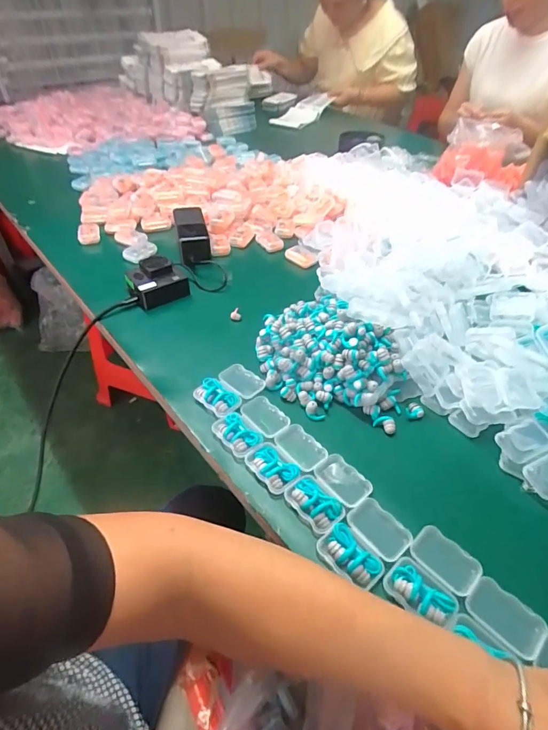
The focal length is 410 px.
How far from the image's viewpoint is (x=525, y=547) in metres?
0.39

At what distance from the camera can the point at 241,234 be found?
0.78 meters

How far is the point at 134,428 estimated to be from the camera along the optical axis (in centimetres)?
138.4

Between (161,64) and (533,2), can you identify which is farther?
(161,64)

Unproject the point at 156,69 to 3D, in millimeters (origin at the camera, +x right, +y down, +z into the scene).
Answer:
(-399, -1007, 1384)

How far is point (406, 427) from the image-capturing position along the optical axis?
18.84 inches

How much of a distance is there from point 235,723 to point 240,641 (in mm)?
342

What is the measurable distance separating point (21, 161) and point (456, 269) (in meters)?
1.29

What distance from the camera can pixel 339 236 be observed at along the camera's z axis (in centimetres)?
74.0

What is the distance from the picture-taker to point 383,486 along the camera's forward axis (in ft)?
1.48

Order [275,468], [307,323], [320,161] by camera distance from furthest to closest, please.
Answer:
[320,161], [307,323], [275,468]

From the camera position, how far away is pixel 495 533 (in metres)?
0.41

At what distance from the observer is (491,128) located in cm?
85.5

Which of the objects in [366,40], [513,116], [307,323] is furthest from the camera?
[366,40]

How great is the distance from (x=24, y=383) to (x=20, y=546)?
1.67 m

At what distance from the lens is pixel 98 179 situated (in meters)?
0.94

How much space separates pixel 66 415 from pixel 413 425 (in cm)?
130.6

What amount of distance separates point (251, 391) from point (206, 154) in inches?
31.74

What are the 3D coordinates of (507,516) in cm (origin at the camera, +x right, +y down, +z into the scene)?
(23.6, 15.3, 41.1)

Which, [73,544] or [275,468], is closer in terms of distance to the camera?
[73,544]

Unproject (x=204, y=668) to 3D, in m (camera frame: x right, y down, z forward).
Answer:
(-0.088, 0.382, 0.512)

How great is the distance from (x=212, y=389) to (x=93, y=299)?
0.28 meters

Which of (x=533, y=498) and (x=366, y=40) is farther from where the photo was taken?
(x=366, y=40)
